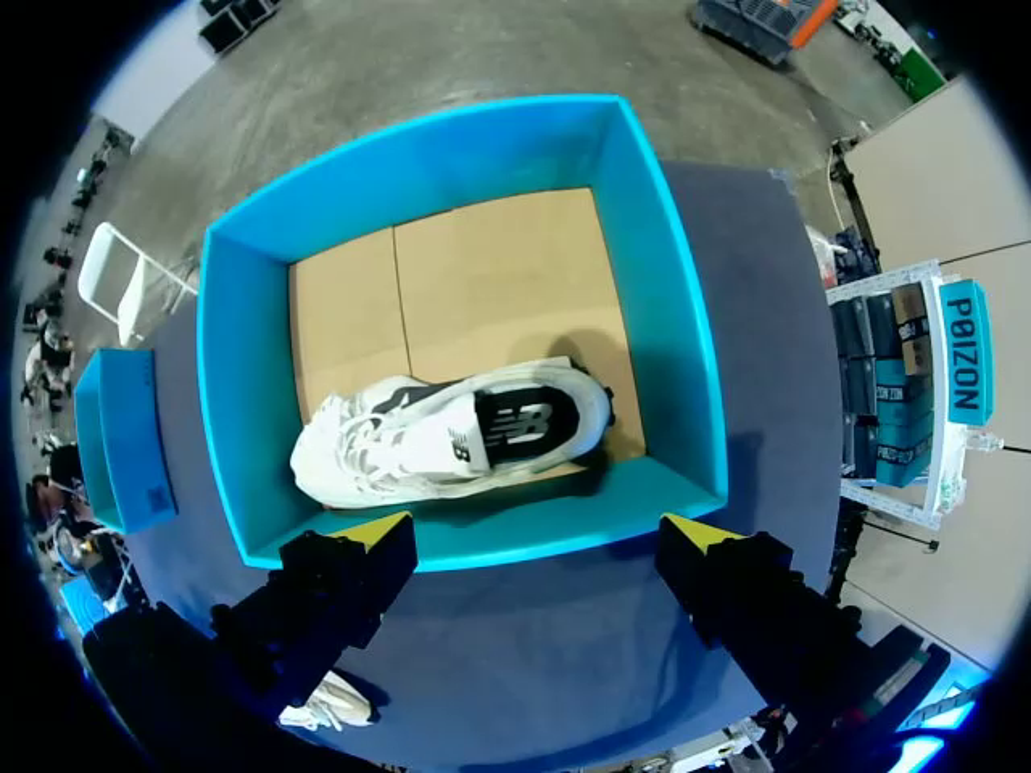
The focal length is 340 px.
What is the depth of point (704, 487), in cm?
20.4
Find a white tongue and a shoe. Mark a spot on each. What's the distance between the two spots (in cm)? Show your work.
White tongue: at (442, 443), depth: about 22.2 cm
Shoe: at (403, 442), depth: about 22.9 cm
Difference across the image: about 3.2 cm
Depth difference = 22.9 - 22.2 = 0.7 cm
Distance = sqrt(difference across the image^2 + depth difference^2) = sqrt(3.2^2 + 0.7^2) = 3.3 cm
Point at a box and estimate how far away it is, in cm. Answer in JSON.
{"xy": [435, 165], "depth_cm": 22.5}
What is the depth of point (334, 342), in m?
0.307
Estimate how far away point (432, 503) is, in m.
0.298
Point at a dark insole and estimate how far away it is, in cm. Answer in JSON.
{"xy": [524, 422], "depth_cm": 27.2}
